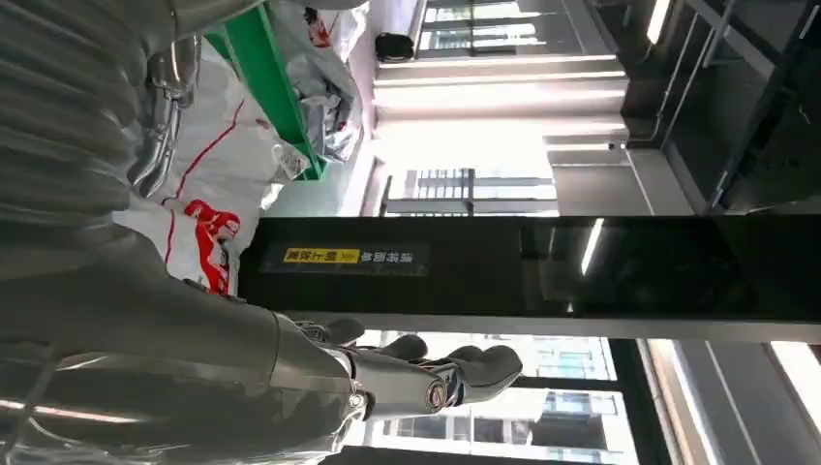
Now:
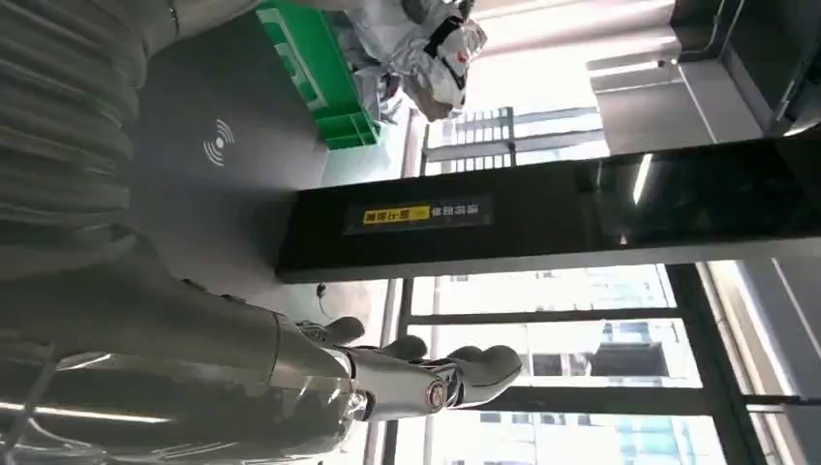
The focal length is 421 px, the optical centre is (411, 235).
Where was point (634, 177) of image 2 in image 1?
[583, 241]
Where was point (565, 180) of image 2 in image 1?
[509, 237]
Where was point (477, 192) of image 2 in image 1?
[414, 239]
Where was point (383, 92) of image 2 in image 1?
[331, 125]
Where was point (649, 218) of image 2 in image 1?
[593, 286]
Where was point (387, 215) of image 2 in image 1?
[312, 255]
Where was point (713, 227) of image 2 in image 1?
[657, 301]
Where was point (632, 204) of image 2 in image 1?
[578, 269]
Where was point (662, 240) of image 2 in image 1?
[605, 311]
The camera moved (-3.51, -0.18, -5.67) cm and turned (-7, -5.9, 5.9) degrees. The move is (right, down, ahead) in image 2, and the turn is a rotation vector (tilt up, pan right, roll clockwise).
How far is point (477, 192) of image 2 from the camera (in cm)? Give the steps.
In image 1: (414, 239)
Lens distortion: small
Corrected for the turn = (414, 239) rotated by (7, 5.9, -5.9) degrees = (455, 185)
Parallax in x = 455 - 477 = -22 px
Pixels from centre = 455 - 411 = 44 px
Depth = (focal length * move right - pixels from centre * move ahead) / parallax = (421 * (-3.51) - 44 * (-5.67)) / (-22) = (-1477.71 - (-249.48)) / (-22) = -1228.23 / (-22) = 55.8 cm
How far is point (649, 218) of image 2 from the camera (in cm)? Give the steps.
In image 1: (593, 286)
Lens distortion: small
Corrected for the turn = (593, 286) rotated by (7, 5.9, -5.9) degrees = (648, 214)
Parallax in y = 214 - 218 = -4 px, too small to triangulate
Estimated depth: about 47.8 cm
